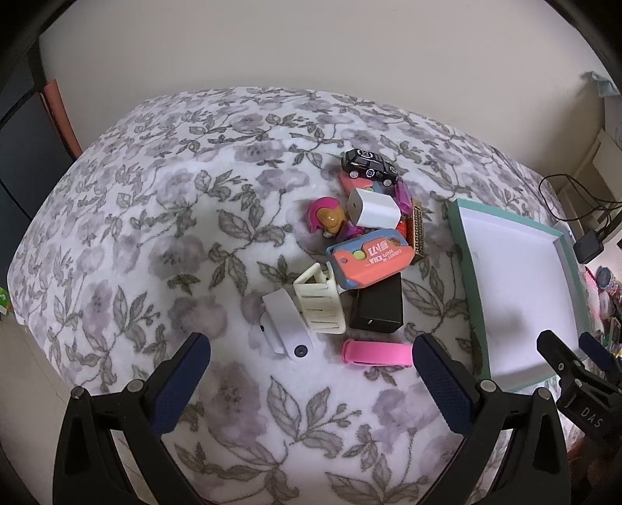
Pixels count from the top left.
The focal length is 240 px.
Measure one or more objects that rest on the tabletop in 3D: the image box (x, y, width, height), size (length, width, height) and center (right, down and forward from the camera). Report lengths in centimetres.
1. white plastic device: [260, 288, 53, 73]; [5.2, 3.0, 4.3]; [-2.2, 6.2, 17.8] cm
2. black box: [349, 273, 55, 60]; [4.7, 4.4, 2.7]; [5.5, 4.5, 19.9] cm
3. pink and brown toy: [307, 197, 40, 41]; [3.3, 3.3, 3.5]; [1.5, -3.2, 24.0] cm

